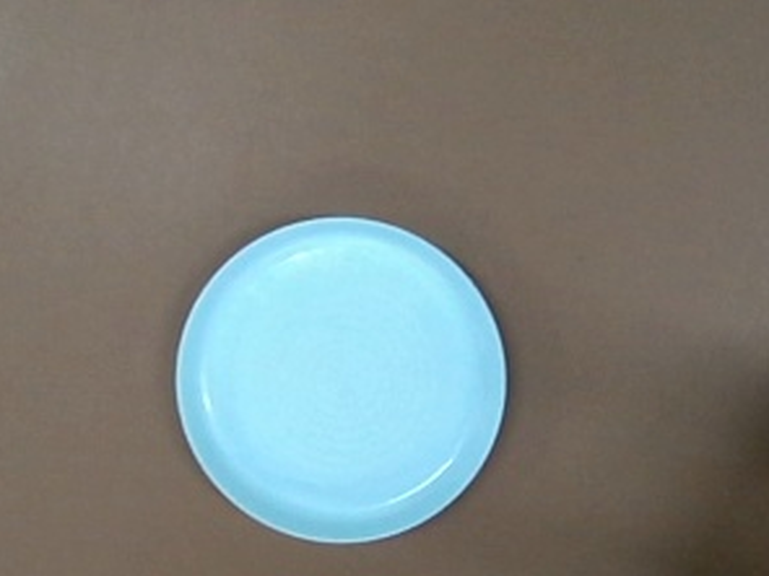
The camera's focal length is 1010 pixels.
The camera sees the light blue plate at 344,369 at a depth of 58 centimeters.
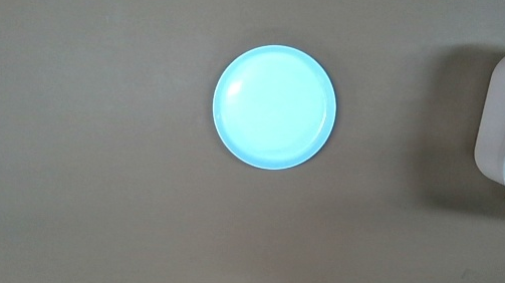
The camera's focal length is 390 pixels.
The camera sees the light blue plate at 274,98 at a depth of 60 centimeters.
